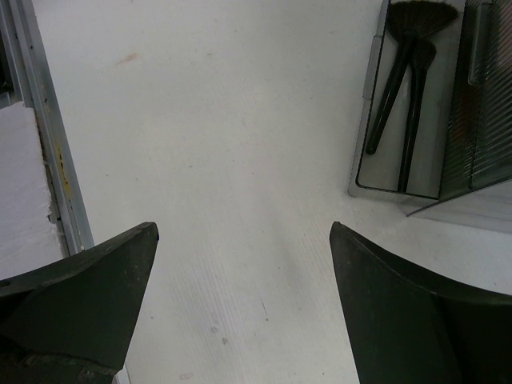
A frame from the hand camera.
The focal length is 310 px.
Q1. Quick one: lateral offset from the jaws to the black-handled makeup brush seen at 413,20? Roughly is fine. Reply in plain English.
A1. In the left-right direction, the black-handled makeup brush seen at 413,20 is displaced from the claw by 18 centimetres right.

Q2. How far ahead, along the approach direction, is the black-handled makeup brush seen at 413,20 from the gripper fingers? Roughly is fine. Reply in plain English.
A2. Looking down the gripper's axis, the fingertips are behind the black-handled makeup brush seen at 413,20 by 29 centimetres.

